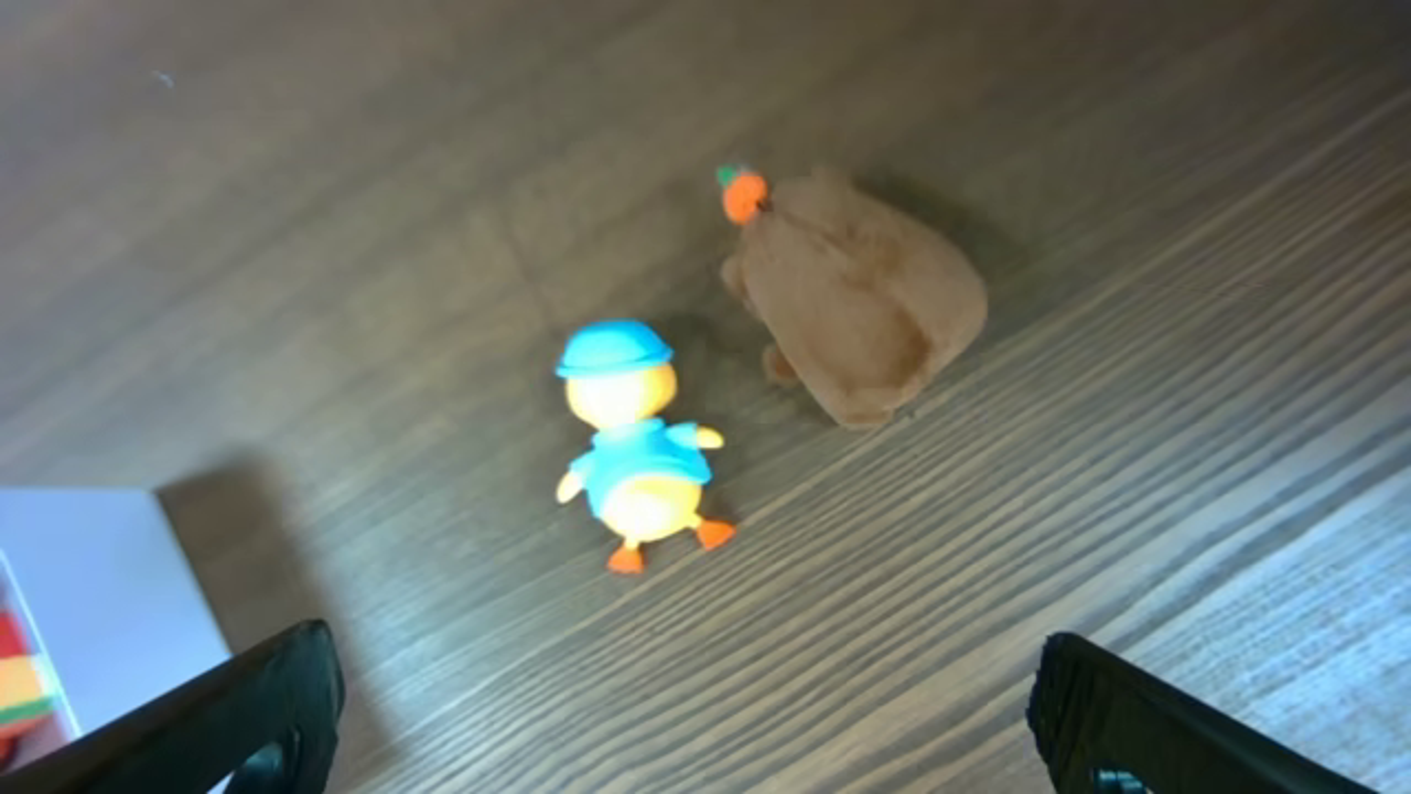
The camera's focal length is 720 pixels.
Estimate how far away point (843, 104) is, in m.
0.378
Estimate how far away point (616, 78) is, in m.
0.395
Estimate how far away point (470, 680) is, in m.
0.354
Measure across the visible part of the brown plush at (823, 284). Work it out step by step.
Physical size ≈ 10.7 cm
Opposite edges: (741, 230), (944, 365)
Size in pixels = √((944 - 741)² + (365 - 230)²) = 244 px
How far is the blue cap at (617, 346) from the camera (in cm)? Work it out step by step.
Physical size ≈ 4.5 cm
Opposite edges: (565, 351), (664, 342)
Size in pixels = √((664 - 565)² + (351 - 342)²) = 99 px
Depth = focal length × physical size / size in pixels = 720 × 4.5 / 99 = 32.7 cm
